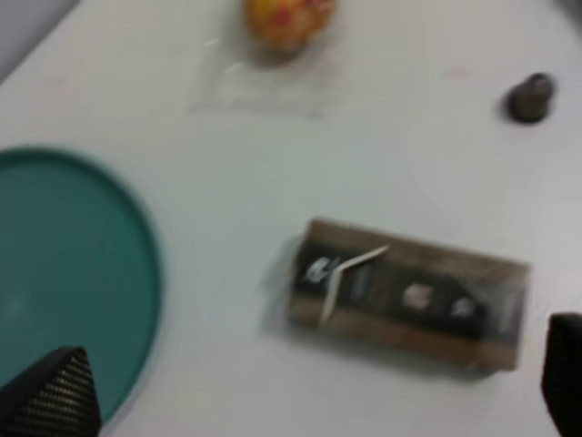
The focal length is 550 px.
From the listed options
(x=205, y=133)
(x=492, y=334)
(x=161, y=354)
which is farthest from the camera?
(x=205, y=133)

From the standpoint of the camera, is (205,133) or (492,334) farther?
(205,133)

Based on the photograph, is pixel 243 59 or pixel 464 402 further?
pixel 243 59

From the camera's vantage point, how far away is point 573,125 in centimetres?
42.8

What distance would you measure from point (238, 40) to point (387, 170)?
177 mm

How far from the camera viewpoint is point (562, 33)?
459mm

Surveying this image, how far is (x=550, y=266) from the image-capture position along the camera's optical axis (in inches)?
15.37

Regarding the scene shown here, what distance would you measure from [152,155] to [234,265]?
0.118 meters

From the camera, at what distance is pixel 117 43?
1.626ft

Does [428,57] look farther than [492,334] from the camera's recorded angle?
Yes

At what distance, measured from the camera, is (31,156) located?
0.416 meters

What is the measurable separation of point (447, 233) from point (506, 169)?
0.069 m

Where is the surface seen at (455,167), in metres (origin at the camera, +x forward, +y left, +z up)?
(0.425, -0.126, 0.036)

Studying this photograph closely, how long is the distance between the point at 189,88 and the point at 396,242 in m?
0.227

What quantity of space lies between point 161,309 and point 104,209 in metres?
0.087

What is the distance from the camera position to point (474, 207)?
16.19 inches

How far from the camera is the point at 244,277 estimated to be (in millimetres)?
406

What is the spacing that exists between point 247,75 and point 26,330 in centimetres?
26.1

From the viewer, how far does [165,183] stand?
0.439 meters

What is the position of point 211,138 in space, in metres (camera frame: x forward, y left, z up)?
(0.451, 0.064, 0.062)

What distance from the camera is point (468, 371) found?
370 mm

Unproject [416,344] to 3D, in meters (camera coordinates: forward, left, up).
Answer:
(0.342, -0.078, -0.080)

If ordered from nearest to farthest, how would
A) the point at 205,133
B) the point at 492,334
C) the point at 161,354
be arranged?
the point at 492,334, the point at 161,354, the point at 205,133
